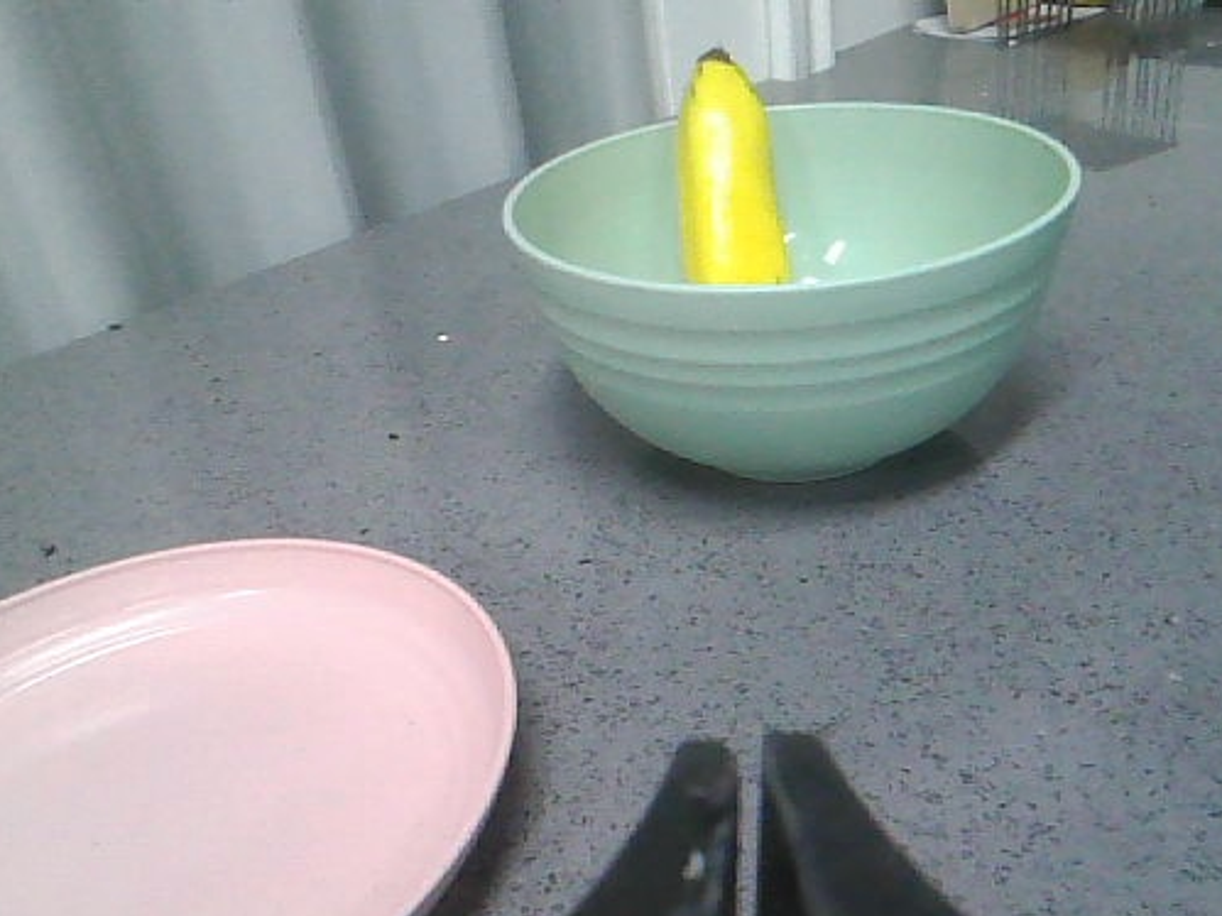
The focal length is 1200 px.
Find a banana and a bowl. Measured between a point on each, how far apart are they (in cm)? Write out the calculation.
Banana: at (733, 233), depth ≈ 46.5 cm
Bowl: at (924, 209), depth ≈ 49.1 cm
Offset across the image ≈ 7.9 cm
Depth offset = 49.1 - 46.5 = 2.6 cm
Distance = sqrt(offset across the image^2 + depth offset^2) = sqrt(7.9^2 + 2.6^2) = 8.3 cm
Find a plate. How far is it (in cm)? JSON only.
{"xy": [233, 748], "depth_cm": 33.2}
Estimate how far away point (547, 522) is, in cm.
42.4
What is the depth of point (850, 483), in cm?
43.5
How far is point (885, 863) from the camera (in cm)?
8.7
